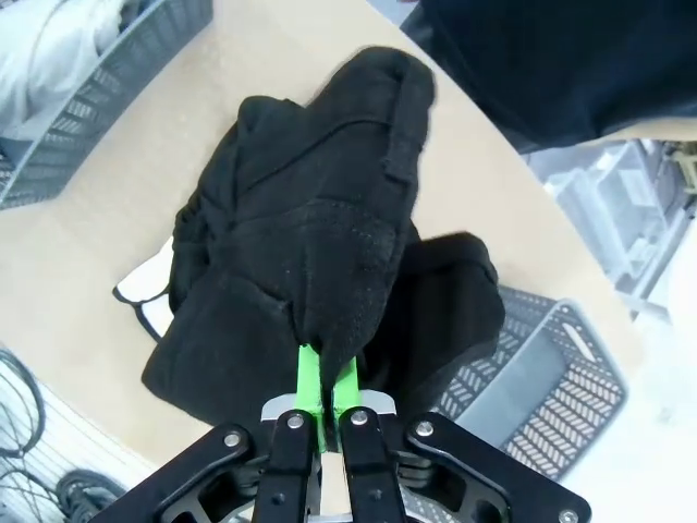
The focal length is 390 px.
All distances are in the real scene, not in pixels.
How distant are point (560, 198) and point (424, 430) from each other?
1508 mm

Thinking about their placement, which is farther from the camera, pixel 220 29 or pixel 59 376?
pixel 59 376

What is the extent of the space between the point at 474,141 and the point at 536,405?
383 millimetres

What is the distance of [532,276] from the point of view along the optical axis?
478 millimetres

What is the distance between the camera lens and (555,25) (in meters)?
0.330

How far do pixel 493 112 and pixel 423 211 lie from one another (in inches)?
9.27

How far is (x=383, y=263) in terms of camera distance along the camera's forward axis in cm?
13.2

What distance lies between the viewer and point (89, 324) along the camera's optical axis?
1.248ft

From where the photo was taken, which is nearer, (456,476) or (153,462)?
(456,476)

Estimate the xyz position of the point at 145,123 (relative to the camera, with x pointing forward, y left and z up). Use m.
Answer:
(0.358, 0.213, 0.154)

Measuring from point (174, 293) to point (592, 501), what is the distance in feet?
5.575

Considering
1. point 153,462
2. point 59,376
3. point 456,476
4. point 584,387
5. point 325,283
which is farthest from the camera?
point 584,387

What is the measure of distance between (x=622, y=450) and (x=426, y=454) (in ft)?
5.776

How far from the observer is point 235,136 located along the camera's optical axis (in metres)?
0.335

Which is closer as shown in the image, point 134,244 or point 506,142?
point 134,244

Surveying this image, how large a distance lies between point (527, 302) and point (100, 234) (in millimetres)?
460

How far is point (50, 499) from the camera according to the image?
0.531 meters

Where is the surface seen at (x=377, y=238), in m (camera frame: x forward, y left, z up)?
(0.132, -0.010, 0.011)

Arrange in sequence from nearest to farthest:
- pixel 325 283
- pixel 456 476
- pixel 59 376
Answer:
pixel 456 476 → pixel 325 283 → pixel 59 376

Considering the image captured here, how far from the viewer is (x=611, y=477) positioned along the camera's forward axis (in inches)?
47.34

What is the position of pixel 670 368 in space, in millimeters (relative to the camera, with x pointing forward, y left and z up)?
(1293, -1417, -431)

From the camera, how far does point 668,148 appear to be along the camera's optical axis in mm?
1621

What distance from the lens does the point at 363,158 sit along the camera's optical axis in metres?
0.135
